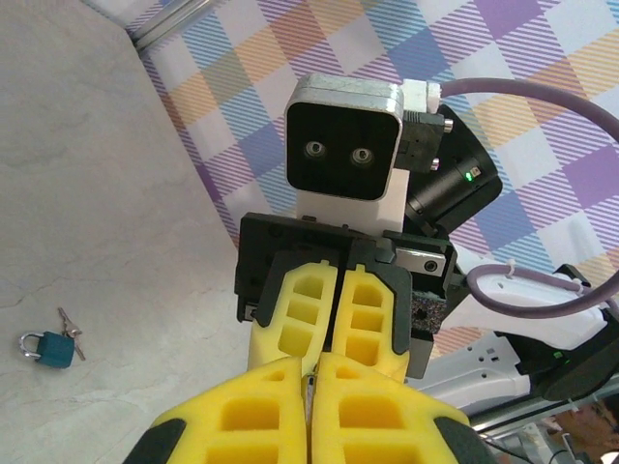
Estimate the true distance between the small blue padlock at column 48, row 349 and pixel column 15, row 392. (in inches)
1.4in
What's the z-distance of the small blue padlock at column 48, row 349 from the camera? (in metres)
0.296m
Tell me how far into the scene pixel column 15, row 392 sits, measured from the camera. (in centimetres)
27.0cm
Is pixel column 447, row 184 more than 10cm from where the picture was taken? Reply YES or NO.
YES
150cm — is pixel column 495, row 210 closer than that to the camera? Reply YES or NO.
YES
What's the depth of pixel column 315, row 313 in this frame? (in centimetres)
13.5cm
